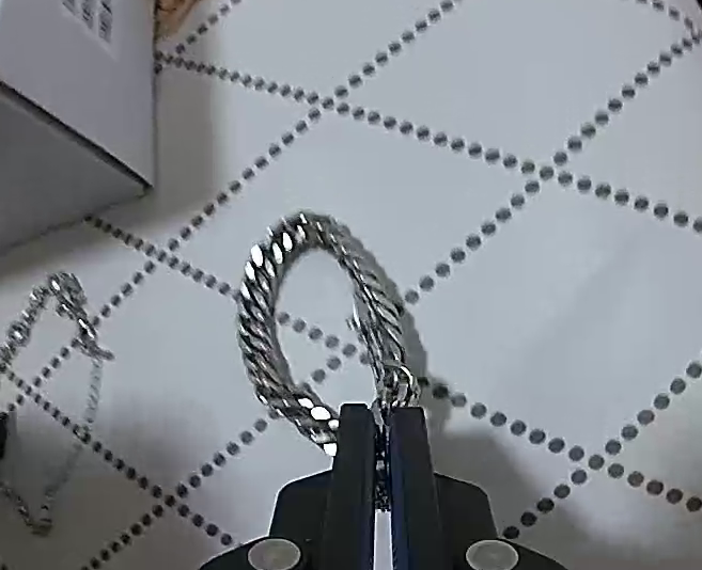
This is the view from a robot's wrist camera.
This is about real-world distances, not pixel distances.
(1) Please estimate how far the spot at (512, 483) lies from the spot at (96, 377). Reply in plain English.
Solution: Best guess: 11.8 cm.
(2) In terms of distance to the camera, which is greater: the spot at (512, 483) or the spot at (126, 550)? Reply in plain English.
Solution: I think the spot at (126, 550).
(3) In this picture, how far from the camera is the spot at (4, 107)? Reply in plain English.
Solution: Somewhere near 13.5 cm.
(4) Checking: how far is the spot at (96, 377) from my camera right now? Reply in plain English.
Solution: I'd say 18.0 cm.
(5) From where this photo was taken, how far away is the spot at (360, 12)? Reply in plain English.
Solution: About 18.0 cm.
